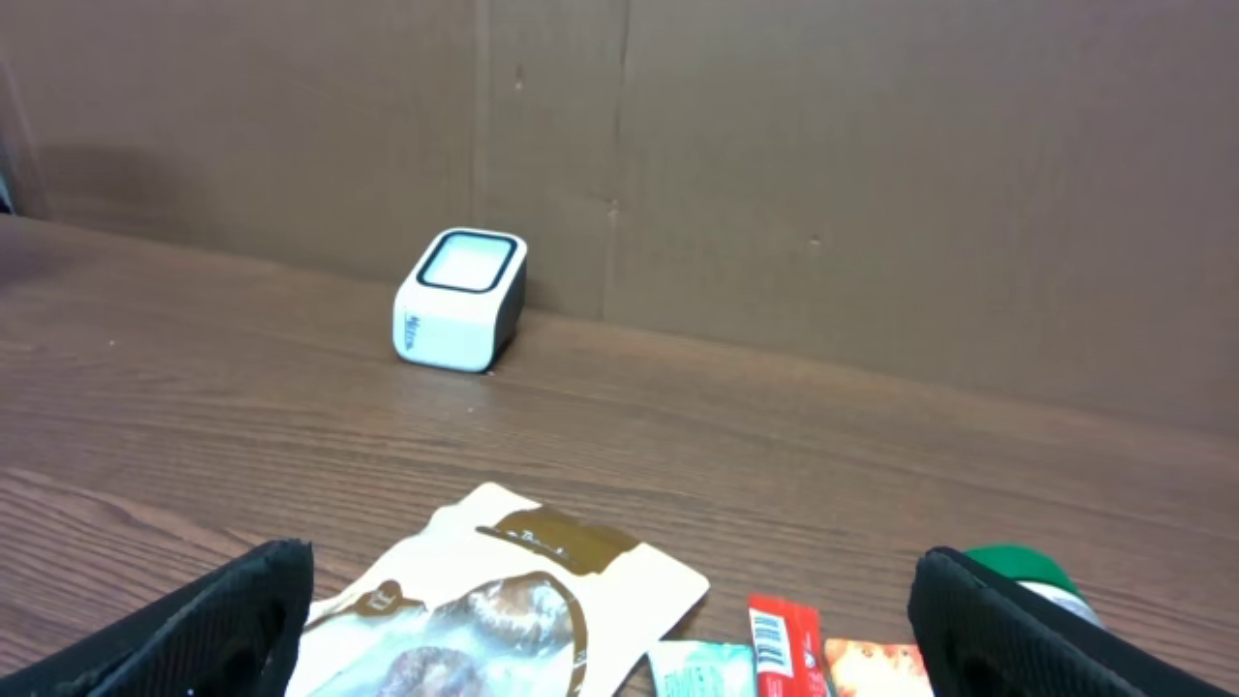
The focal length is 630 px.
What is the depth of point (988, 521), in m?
0.402
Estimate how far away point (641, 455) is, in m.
0.439
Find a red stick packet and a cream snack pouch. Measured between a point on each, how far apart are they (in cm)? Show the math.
Red stick packet: at (785, 626), depth ≈ 27.6 cm
Cream snack pouch: at (513, 603), depth ≈ 28.4 cm
Gap across the image ≈ 12.1 cm
Depth gap = 28.4 - 27.6 = 0.8 cm
Straight-line distance = sqrt(gap across the image^2 + depth gap^2) = sqrt(12.1^2 + 0.8^2) = 12.1 cm
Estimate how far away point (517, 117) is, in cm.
59.6
